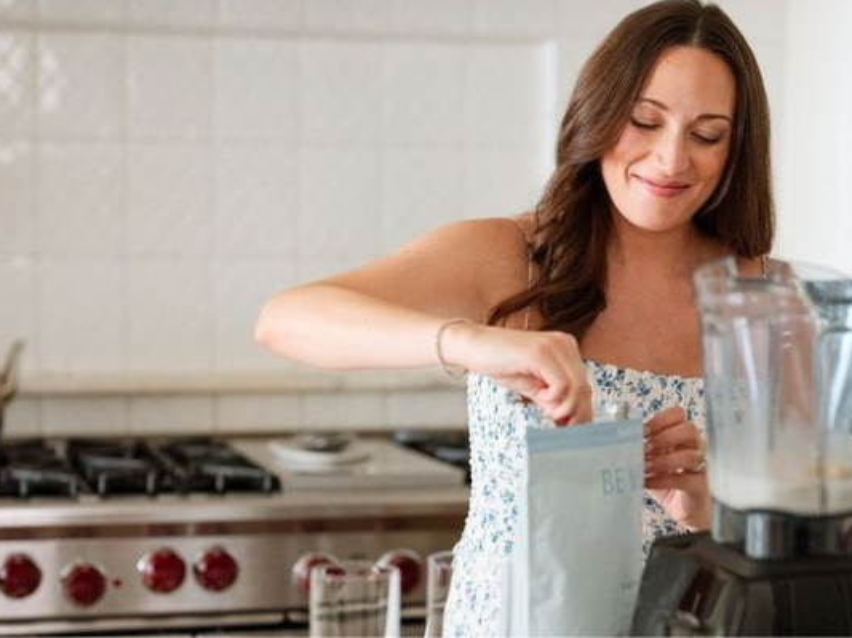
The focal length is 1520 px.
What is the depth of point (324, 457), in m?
2.56
